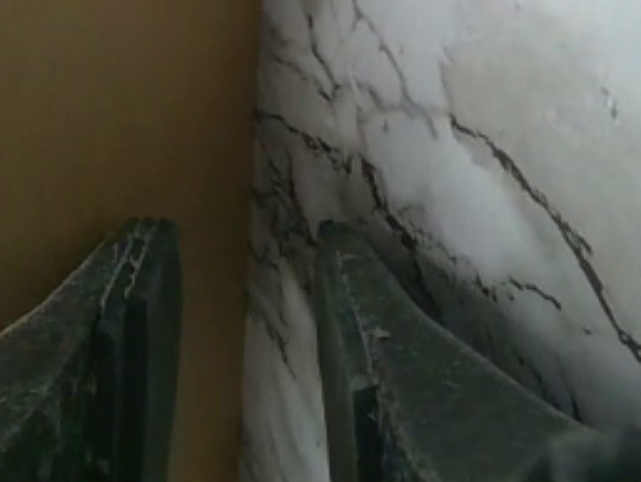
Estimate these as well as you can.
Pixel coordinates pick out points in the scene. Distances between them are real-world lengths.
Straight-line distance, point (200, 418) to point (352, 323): 8.2 centimetres.
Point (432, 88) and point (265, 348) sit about 6.8 centimetres from each other.
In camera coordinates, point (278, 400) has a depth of 18.3 centimetres.
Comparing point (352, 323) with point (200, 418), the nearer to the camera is point (352, 323).
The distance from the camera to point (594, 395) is 11.5 centimetres.
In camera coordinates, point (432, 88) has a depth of 13.2 centimetres.
